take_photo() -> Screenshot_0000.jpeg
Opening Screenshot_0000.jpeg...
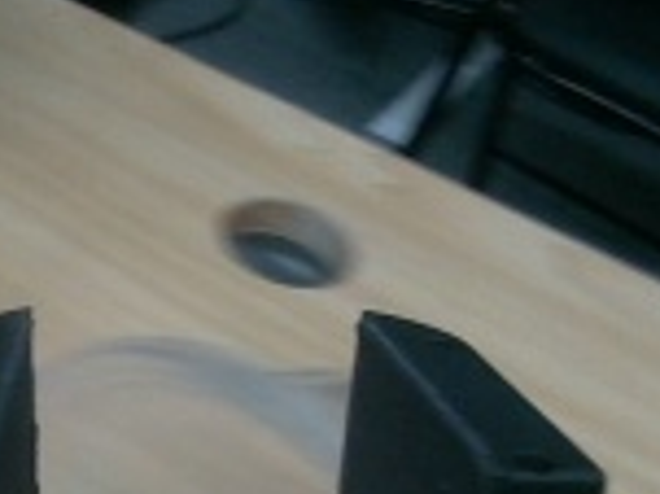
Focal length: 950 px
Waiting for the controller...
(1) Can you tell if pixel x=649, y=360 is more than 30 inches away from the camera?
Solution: No.
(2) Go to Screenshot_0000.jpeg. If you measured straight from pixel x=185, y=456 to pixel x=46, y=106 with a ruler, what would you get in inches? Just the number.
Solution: 7.0
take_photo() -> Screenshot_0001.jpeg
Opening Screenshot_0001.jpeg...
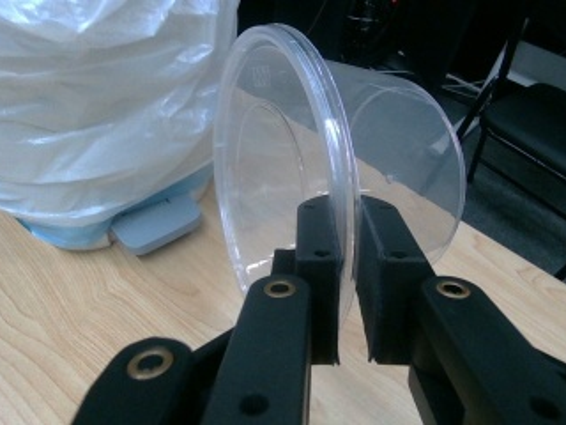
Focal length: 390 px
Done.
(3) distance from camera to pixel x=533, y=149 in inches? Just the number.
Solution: 33.7
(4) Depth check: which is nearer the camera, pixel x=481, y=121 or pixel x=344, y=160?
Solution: pixel x=344, y=160
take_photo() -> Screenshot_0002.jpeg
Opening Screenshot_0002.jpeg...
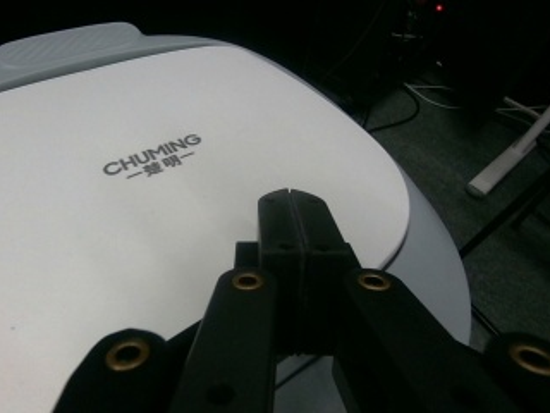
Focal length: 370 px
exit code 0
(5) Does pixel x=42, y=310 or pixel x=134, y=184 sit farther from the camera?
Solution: pixel x=134, y=184
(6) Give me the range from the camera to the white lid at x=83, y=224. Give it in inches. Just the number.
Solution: 4.8
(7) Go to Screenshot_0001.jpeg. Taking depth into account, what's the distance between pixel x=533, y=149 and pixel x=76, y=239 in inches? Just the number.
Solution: 37.0
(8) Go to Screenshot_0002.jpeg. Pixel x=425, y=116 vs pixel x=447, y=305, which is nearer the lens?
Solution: pixel x=447, y=305
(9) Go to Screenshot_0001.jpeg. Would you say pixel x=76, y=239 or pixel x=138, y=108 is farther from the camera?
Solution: pixel x=76, y=239
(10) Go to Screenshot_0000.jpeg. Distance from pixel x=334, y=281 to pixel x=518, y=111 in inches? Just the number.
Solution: 56.8
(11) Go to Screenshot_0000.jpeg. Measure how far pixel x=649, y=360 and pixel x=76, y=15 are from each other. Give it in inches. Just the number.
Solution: 11.0
